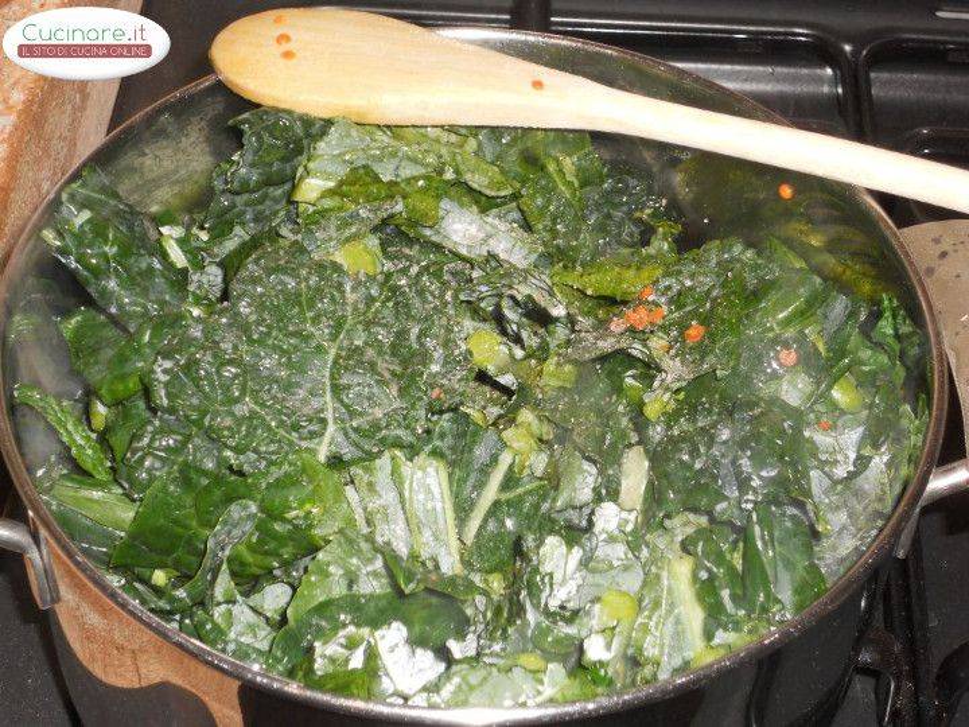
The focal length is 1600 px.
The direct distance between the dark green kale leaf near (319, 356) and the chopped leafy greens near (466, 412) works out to 4.2 cm.
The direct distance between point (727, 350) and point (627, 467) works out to 4.3 cm.
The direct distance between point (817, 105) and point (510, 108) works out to 15.9 cm.
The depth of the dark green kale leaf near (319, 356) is 41.9 cm.
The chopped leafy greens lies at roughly 42.9 cm from the camera.
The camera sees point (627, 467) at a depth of 42.0 cm.
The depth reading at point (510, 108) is 42.9 cm.
